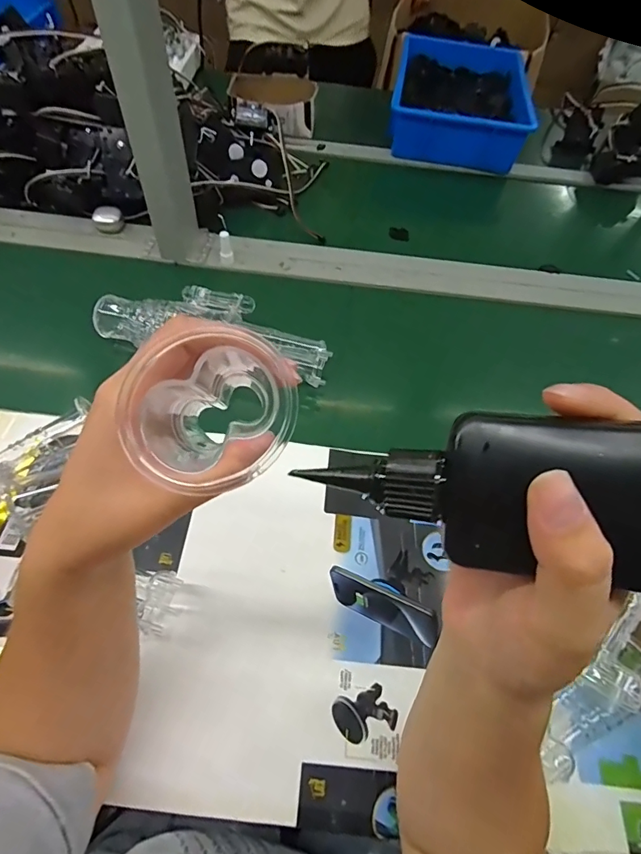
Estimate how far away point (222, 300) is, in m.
0.568
